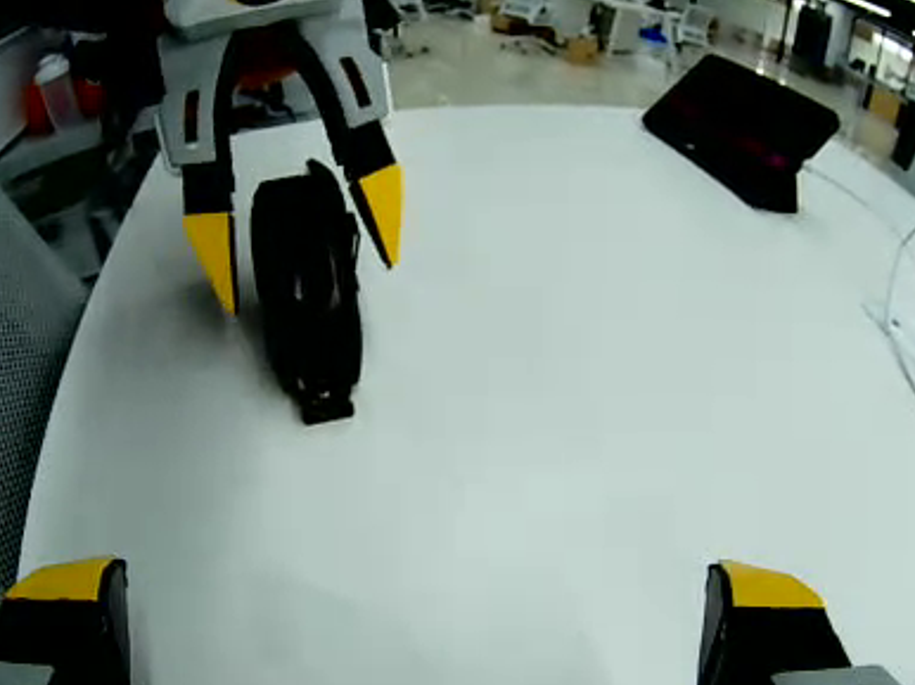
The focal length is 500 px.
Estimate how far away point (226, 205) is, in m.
0.211
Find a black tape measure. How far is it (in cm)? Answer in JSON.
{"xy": [302, 219], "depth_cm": 21.7}
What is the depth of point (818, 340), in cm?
26.2
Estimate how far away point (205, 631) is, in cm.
14.6
